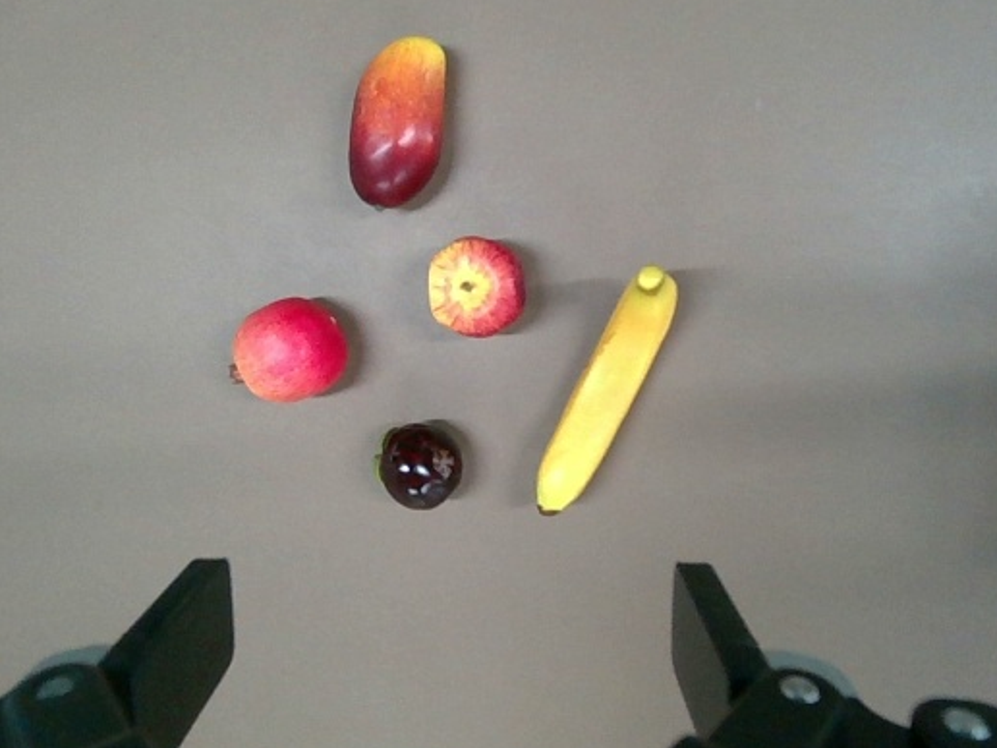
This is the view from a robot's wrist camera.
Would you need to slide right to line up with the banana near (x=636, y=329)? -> Yes.
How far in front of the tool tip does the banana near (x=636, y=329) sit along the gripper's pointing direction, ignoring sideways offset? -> Close to 338mm.
